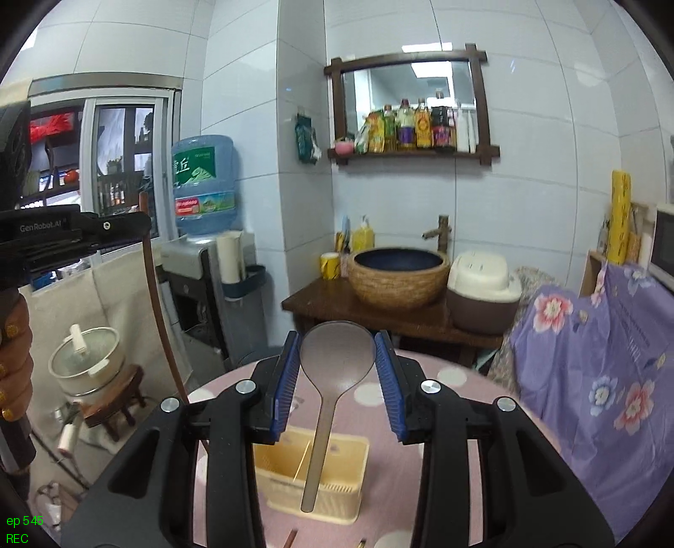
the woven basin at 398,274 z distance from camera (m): 0.78
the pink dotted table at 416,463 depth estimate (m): 0.33
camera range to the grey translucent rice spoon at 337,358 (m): 0.12
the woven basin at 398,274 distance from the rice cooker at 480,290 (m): 0.26
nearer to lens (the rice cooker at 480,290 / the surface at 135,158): rice cooker at 480,290
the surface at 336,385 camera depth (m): 0.11
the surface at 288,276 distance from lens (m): 1.02
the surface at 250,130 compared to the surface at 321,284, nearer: surface at 250,130
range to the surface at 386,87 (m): 0.97
